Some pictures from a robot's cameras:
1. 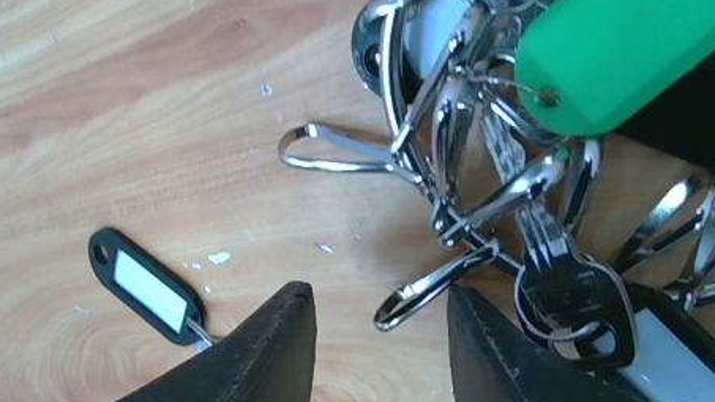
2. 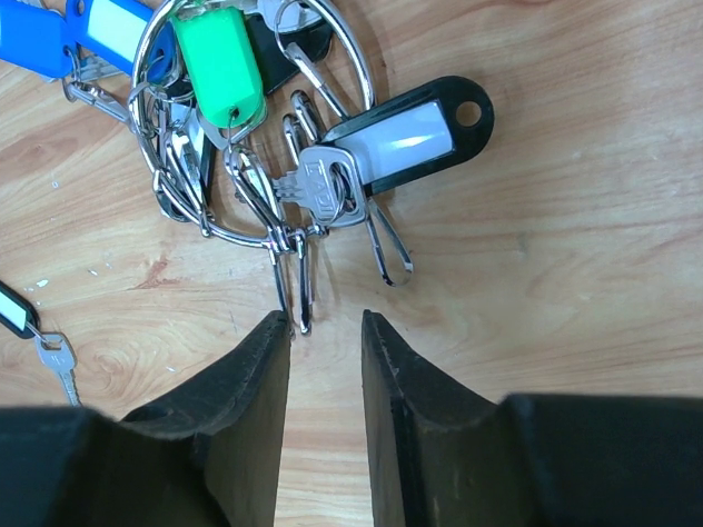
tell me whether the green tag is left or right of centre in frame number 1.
Right.
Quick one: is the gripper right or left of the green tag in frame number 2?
Right.
